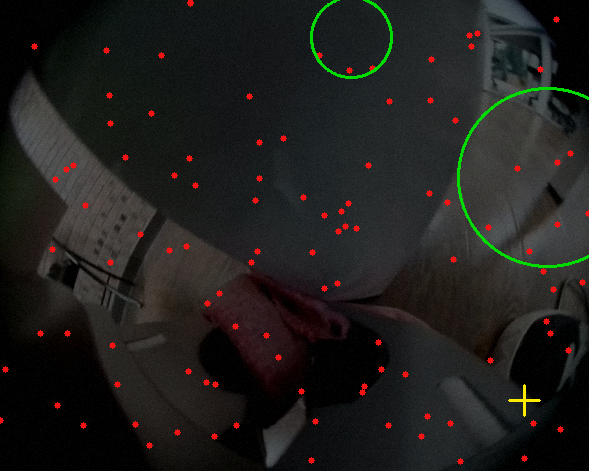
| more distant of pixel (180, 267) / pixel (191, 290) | Pixel (180, 267). |
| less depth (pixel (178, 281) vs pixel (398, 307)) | Pixel (398, 307). |
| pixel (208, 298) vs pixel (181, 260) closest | Pixel (208, 298). |
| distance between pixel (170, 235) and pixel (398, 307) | 80 cm. |
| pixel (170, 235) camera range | 52 cm. |
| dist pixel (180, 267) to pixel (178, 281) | 4 cm. |
